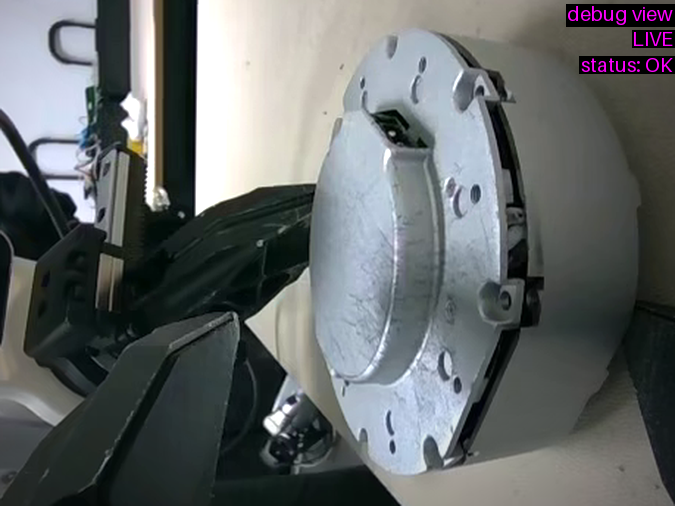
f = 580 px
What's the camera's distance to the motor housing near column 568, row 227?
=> approximately 8.7 centimeters
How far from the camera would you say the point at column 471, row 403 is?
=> approximately 9.3 centimeters
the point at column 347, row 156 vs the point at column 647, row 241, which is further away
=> the point at column 347, row 156
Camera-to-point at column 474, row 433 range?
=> approximately 9.6 centimeters
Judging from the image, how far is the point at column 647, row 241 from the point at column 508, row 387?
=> approximately 3.5 centimeters
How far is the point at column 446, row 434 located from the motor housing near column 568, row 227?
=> approximately 3.9 centimeters
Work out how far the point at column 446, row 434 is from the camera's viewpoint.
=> approximately 9.4 centimeters
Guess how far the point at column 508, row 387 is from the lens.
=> approximately 9.2 centimeters
